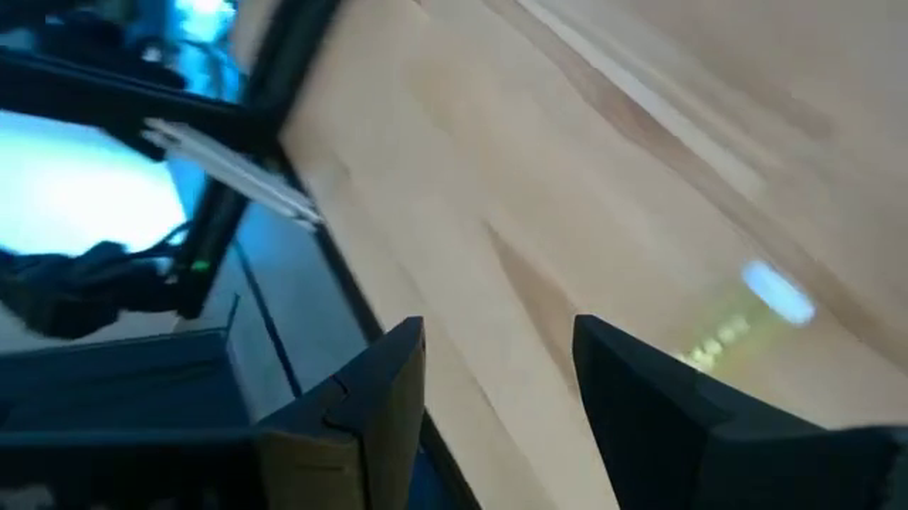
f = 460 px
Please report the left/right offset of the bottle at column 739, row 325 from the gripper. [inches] My estimate is 4.2 in to the right.
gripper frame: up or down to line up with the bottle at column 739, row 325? Go down.
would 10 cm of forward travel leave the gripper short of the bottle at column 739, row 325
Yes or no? no
